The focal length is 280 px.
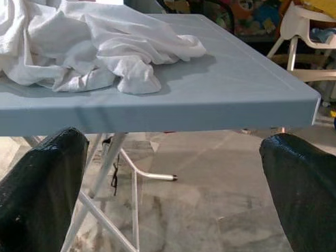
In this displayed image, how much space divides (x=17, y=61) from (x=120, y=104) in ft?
0.520

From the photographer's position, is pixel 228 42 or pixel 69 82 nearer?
pixel 69 82

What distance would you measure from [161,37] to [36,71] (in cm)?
20.2

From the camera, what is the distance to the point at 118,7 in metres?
0.459

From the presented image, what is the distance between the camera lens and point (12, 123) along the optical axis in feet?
1.130

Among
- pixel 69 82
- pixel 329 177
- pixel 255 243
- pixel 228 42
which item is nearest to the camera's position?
pixel 329 177

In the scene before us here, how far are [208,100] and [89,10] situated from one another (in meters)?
0.248

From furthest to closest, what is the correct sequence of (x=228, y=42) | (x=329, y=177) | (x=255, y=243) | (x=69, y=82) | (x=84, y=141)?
(x=255, y=243) > (x=228, y=42) > (x=69, y=82) > (x=84, y=141) > (x=329, y=177)

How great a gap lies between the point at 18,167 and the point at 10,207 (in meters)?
0.013

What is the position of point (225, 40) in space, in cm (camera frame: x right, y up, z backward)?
(13.6, 20.4, -67.9)

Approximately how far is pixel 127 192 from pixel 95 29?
0.902 metres

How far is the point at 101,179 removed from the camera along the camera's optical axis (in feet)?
2.299

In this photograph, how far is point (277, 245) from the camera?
1.005 m

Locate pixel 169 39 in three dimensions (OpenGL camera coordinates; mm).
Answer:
(2, 143, -467)

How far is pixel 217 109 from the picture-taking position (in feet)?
1.221

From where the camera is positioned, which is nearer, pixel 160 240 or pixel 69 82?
pixel 69 82

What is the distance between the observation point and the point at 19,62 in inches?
14.59

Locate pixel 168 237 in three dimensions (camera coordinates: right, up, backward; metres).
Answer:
(-0.001, -0.415, -1.020)

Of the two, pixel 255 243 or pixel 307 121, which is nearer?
pixel 307 121

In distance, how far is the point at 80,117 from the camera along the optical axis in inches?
13.76

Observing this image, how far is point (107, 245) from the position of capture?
99.4 centimetres

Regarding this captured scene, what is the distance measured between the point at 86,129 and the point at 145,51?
0.159 meters

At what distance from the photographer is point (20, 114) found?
340 millimetres
